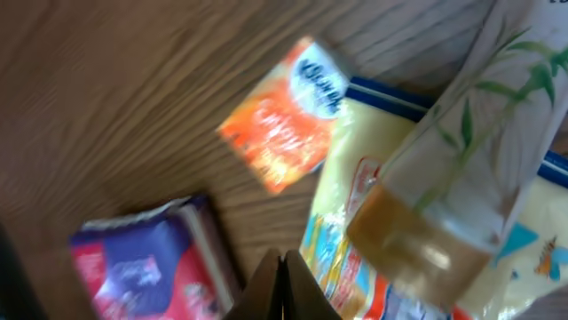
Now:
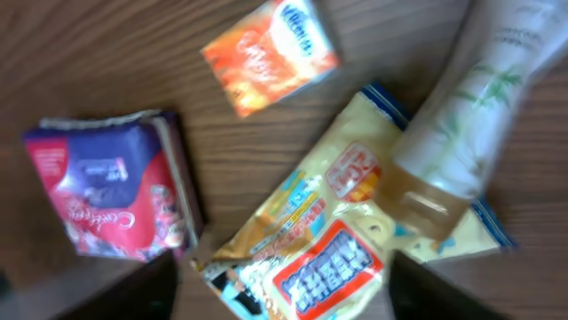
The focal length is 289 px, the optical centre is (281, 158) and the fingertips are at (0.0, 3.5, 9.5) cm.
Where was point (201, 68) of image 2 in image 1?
[223, 146]
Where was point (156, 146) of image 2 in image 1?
[185, 239]
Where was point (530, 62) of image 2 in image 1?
out of view
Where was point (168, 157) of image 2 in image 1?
[201, 248]
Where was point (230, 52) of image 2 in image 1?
[248, 125]
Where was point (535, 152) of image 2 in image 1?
out of view
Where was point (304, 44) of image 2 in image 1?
[332, 99]
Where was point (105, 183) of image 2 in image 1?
[140, 287]
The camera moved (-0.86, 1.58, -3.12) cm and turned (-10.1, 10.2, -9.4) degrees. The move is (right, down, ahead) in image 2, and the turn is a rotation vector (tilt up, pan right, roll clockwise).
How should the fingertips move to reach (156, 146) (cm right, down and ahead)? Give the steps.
In image 1: (185, 239)
Lens distortion: small
Without the rotation = (185, 239) rotated by (10.1, -10.2, 9.4) degrees = (119, 169)
Disparity in x = 119 - 156 = -37 px
Pixels from centre = 119 - 281 = -162 px
Depth = (focal length × move right - pixels from centre × move ahead) / disparity = (289 × (-0.86) - (-162) × (-3.12)) / (-37) = (-248.54 - 505.44) / (-37) = -753.98 / (-37) = 20.4 cm
Right of the camera = (x - centre x) × depth / focal length = (156 - 281) × 20.4 / 289 = -8.8 cm
Down from the camera = (y - centre y) × depth / focal length = (146 - 158) × 20.4 / 289 = -0.8 cm
Offset = (right, down, depth) - fingertips = (-8.8, -0.8, 20.4) - (0.0, 3.5, 9.5) = (-8.8, -4.3, 10.9) cm
Would the fingertips close on that exact spot? no
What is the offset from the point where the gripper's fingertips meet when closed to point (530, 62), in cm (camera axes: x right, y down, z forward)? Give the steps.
In image 1: out of view, so can't triangulate
Estimated depth ≈ 11.9 cm
Right of the camera ≈ 10.4 cm
Down from the camera ≈ -4.0 cm
Offset = (right, down, depth) - fingertips = (10.4, -4.0, 11.9) - (0.0, 3.5, 9.5) = (10.4, -7.5, 2.4) cm
Would the fingertips close on that exact spot? no
